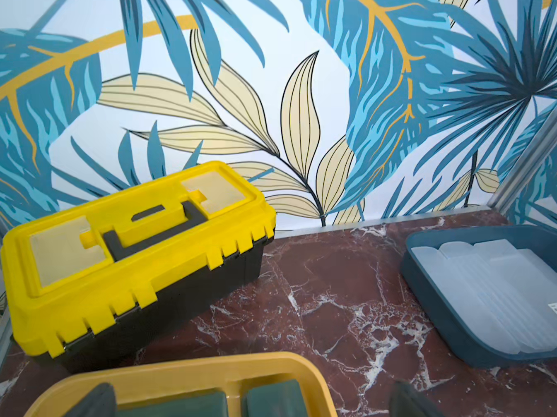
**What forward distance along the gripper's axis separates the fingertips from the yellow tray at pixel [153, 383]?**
Roughly 18.1 centimetres

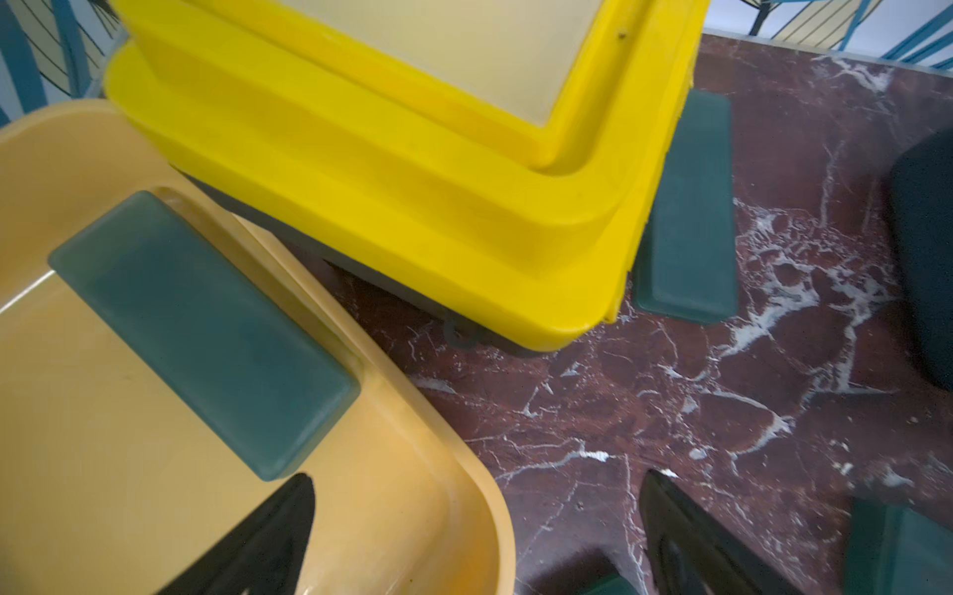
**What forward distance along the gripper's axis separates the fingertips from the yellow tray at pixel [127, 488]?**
Roughly 6.9 centimetres

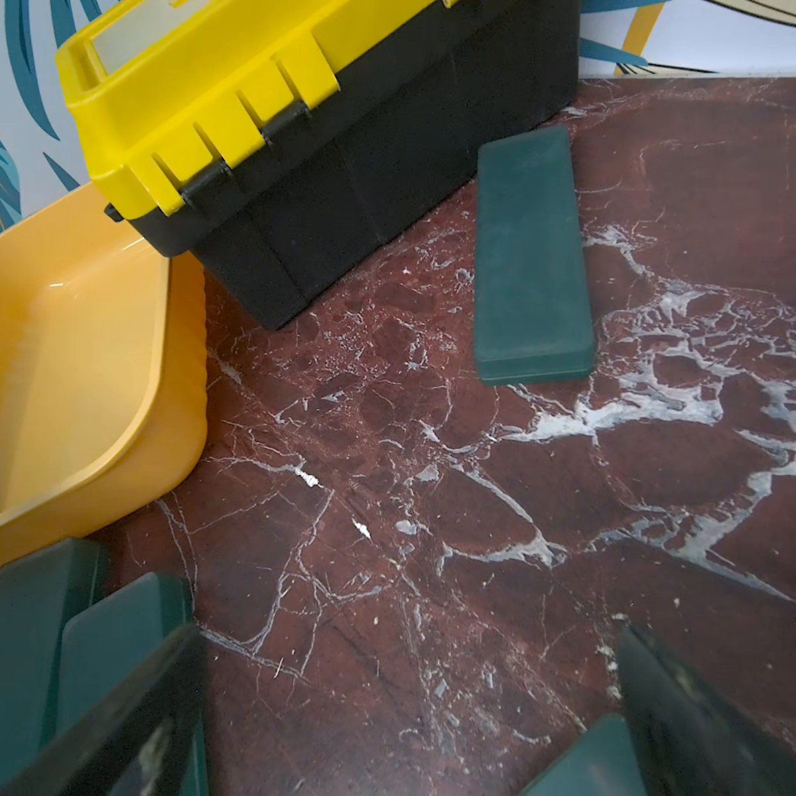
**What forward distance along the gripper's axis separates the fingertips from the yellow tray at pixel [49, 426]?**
Roughly 27.7 centimetres

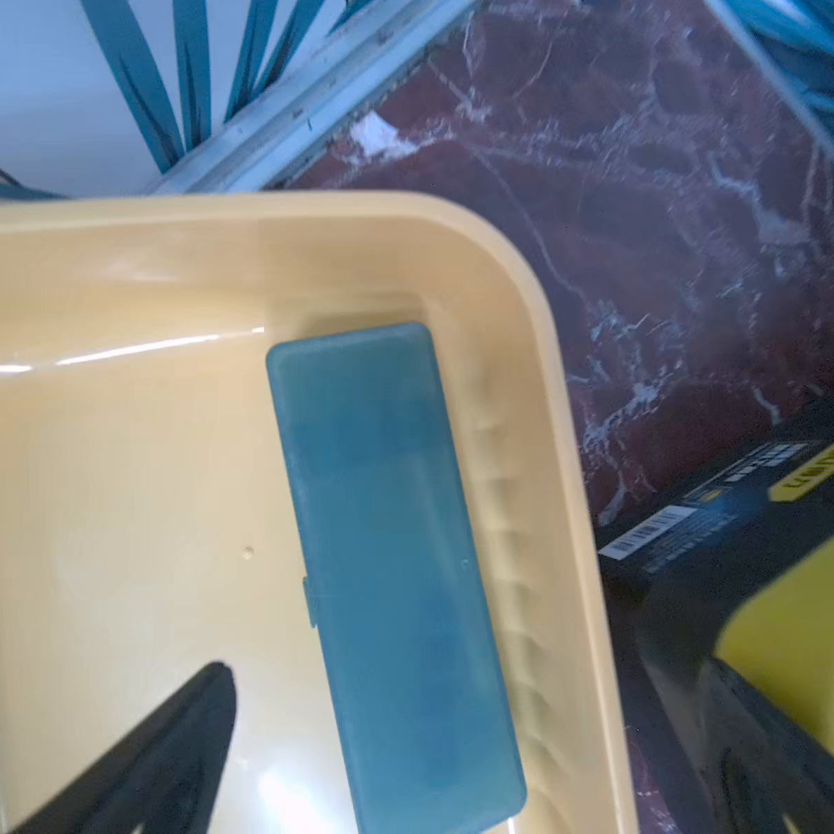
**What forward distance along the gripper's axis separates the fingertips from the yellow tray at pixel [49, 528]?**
Roughly 8.4 centimetres

